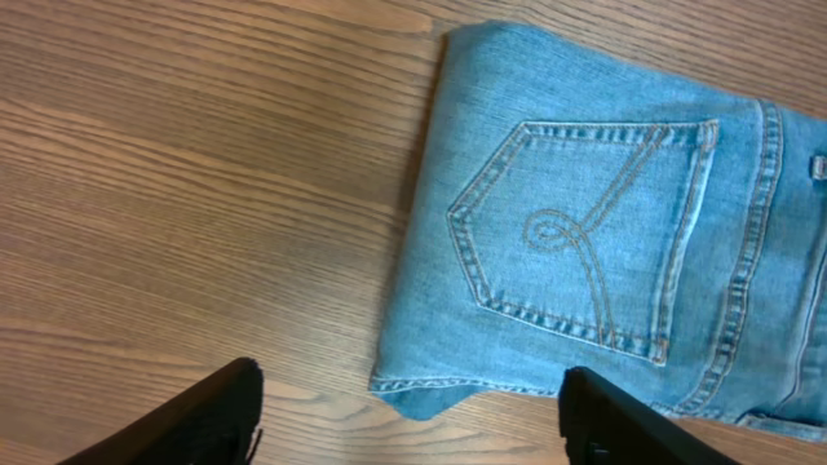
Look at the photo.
With respect to the fingers, the pocket near [573, 215] is located on the right.
Measured at the fingertips, my distance to the denim is 7.6 in.
Measured along the approach axis, the fingertips are short of the pocket near [573, 215] by 5.9 in.
